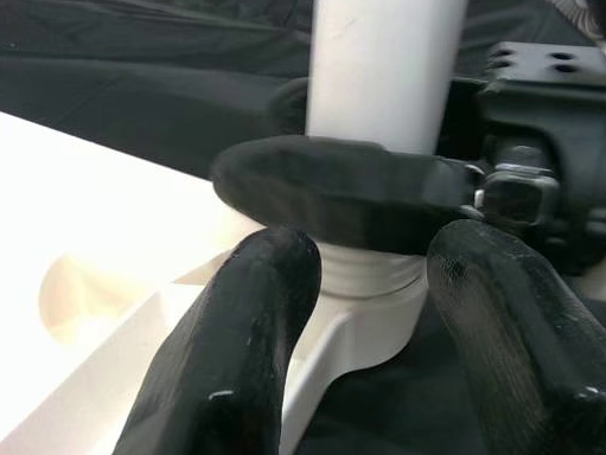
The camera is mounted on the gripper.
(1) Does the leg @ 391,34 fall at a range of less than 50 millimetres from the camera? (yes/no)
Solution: No
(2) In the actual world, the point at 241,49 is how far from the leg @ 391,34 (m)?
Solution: 0.318 metres
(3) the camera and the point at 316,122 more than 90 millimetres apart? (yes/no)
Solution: Yes
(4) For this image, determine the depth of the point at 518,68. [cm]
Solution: 12.6 centimetres
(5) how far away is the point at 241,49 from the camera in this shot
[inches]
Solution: 16.1 inches
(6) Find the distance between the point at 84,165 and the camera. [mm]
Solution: 217 millimetres
